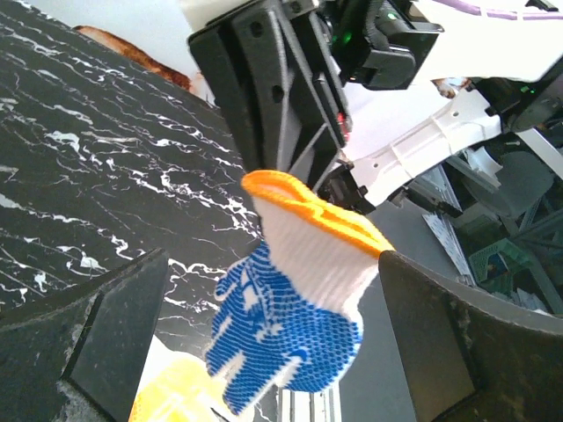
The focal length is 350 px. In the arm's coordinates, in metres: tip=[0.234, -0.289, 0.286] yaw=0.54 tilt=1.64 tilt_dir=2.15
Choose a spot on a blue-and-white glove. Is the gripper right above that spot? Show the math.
Blue-and-white glove: pixel (288, 327)
Going straight down, the gripper lands at: (119, 409)
Offset right in the picture ≈ 0.022 m
Offset up in the picture ≈ -0.016 m, after correcting for the viewing angle (in raw pixels, the point is above the landing spot)
Picture right, in the arm's axes = (cos(yaw), sin(yaw)) = (cos(0.54), sin(0.54)) = (0.858, 0.514)
Picture up, in the arm's axes = (-sin(yaw), cos(yaw)) = (-0.514, 0.858)
Move = offset right × picture right + offset up × picture up = 0.022 × (0.858, 0.514) + (-0.016) × (-0.514, 0.858) = (0.027, -0.002) m
Goal = tip + move = (0.234, -0.289) + (0.027, -0.002) = (0.261, -0.291) m
Distance to move = √(0.027² + (-0.002)²) = 0.027 m
Lined up (within 0.02 m)? 0.027 ≥ 0.02, so no
